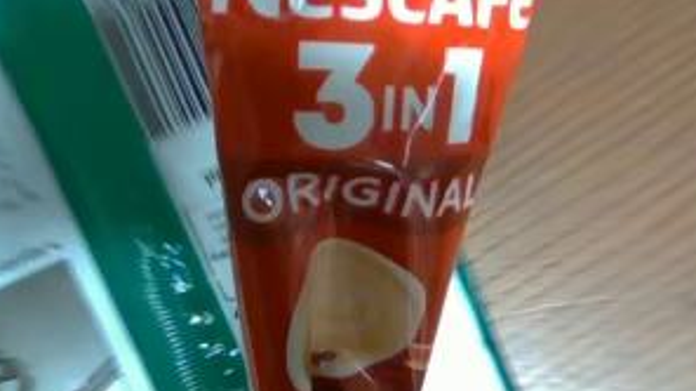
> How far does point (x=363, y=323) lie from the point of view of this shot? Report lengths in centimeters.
6.7
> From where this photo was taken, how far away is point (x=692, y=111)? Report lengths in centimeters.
18.3
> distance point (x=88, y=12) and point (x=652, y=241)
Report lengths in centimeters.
13.8
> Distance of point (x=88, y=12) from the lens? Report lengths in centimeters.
15.5
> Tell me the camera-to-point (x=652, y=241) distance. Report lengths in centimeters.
18.5
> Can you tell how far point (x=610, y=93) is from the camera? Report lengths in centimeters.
18.1
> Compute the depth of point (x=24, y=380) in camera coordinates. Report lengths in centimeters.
15.4
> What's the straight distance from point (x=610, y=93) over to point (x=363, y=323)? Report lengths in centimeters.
13.3
